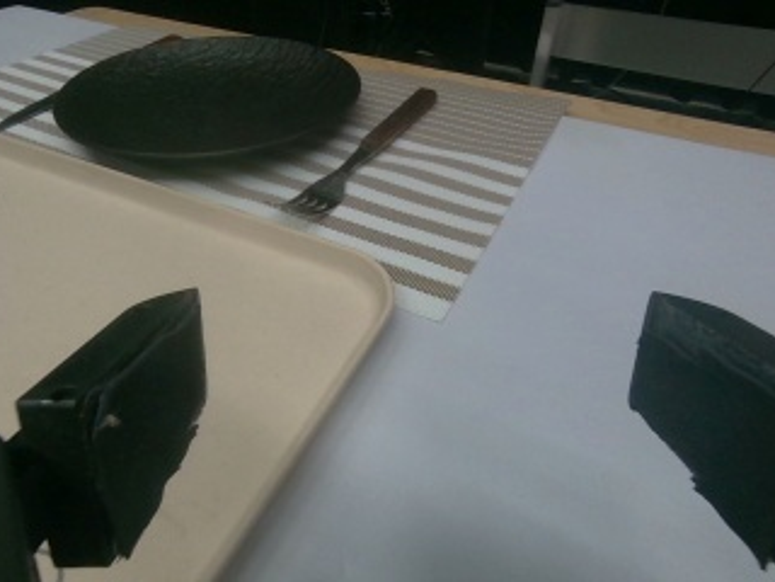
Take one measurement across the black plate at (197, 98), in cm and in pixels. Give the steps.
True size ~ 20.4 cm
Opposite edges: (54, 108), (360, 86)
Size in the image = sqrt((360 - 54)**2 + (108 - 86)**2) = 307 px
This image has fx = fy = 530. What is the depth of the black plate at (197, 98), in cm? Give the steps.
Depth = focal length * true size / size in the image = 530 * 20.4 / 307 = 35.2 cm
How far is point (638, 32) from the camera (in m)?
1.458
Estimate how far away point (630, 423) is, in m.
0.195
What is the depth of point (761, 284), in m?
0.253
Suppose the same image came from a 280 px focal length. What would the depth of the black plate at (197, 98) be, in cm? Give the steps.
Depth = focal length * true size / size in the image = 280 * 20.4 / 307 = 18.6 cm
